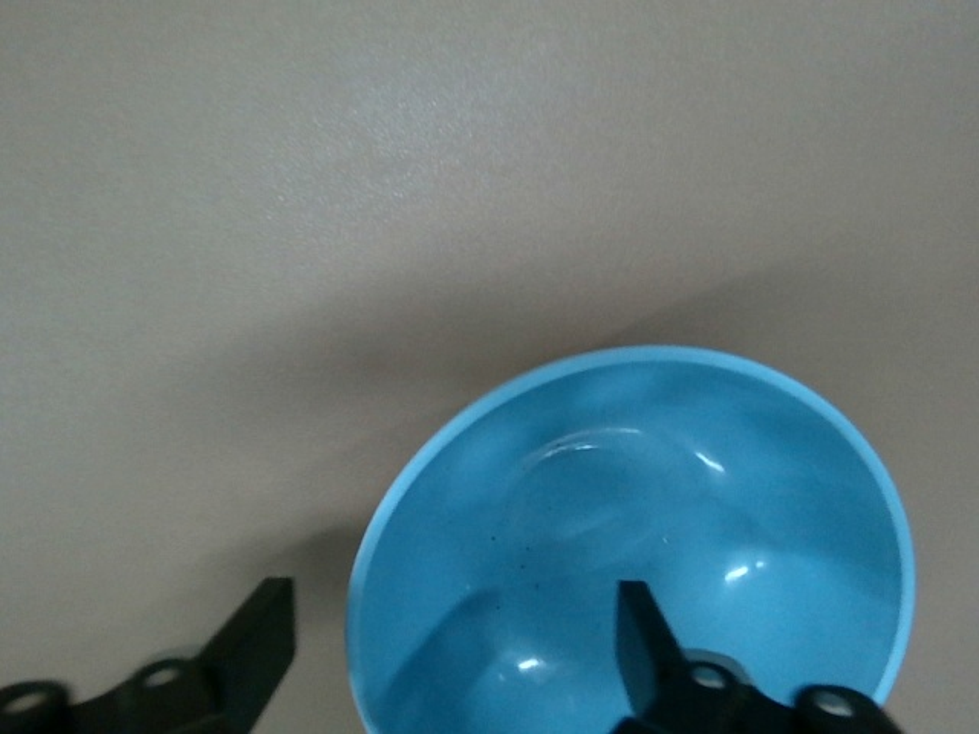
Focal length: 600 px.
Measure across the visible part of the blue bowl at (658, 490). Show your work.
Real size ≈ 12.2 cm
Edges: (363, 540), (910, 540)
Apparent size = 910 - 363 = 547 px
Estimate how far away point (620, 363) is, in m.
0.13
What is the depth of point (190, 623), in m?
0.19
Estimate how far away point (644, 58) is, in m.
0.16
